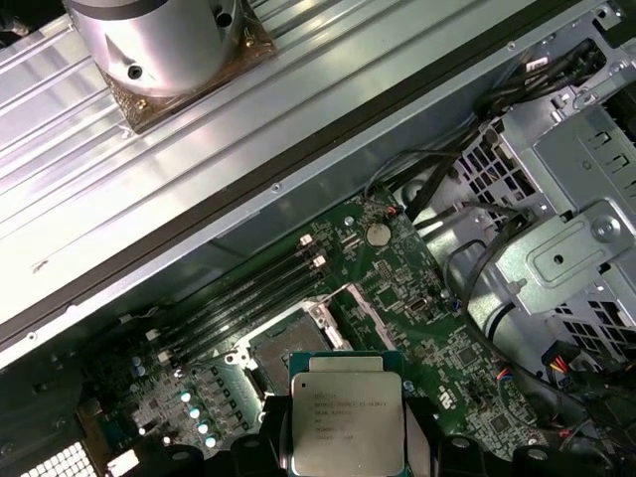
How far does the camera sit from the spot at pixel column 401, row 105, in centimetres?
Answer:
19.4cm
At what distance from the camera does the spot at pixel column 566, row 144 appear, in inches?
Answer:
10.1in
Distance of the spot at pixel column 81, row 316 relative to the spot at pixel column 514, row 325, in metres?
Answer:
0.320m
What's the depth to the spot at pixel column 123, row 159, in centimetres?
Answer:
37.9cm
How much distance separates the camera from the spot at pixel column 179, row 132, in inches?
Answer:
14.9in
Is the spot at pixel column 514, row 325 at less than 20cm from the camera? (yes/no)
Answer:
No
